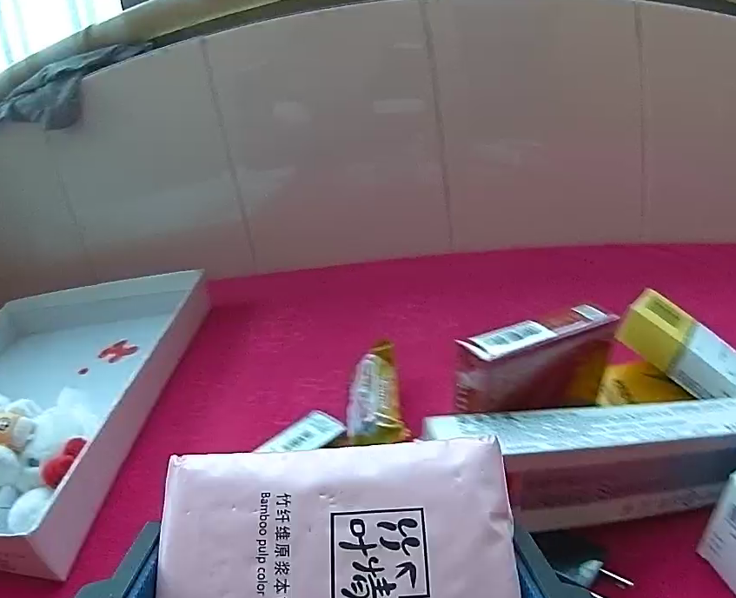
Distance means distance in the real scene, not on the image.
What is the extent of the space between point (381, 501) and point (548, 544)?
0.14 m

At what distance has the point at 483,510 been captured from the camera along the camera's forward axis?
3.69 inches

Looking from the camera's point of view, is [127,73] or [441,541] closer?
[441,541]

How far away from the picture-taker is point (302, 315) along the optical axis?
1.463ft

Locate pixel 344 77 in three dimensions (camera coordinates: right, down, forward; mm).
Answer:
(-18, -198, 451)

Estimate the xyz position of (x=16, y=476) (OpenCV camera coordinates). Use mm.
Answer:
(-204, 94, 250)

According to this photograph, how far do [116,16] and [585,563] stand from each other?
1.919ft

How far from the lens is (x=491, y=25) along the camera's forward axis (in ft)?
1.38

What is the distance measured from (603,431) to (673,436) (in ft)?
0.11

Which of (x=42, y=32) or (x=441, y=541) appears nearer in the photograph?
(x=441, y=541)

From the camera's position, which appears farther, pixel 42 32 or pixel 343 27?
pixel 42 32

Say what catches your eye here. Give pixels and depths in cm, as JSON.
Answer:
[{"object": "pink tissue pack", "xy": [334, 559], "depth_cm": 8.7}, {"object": "long grey box", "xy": [600, 454], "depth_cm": 18.8}, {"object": "yellow-ended box", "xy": [696, 348], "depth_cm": 24.1}, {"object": "tray", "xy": [113, 436], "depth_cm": 29.4}, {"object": "black plug", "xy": [582, 568], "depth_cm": 18.1}, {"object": "snack bar", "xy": [375, 393], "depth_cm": 29.8}]

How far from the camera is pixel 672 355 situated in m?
0.25

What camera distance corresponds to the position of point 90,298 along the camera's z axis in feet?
1.59

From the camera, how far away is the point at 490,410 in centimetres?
21.3

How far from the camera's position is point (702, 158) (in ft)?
1.46

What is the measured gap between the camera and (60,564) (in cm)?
22.3

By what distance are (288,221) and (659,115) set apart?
1.225 ft
